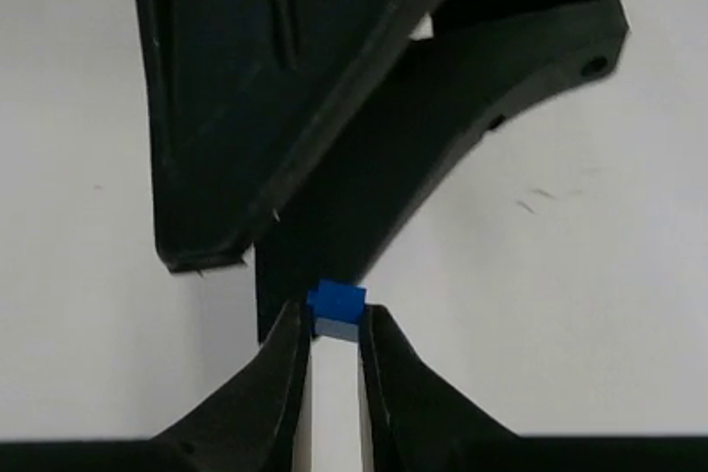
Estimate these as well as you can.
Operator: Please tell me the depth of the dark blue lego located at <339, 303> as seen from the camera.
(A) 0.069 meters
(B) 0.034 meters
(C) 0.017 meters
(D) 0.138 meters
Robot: (D)
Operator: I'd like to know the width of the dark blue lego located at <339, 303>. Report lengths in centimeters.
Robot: 1.1 centimeters.
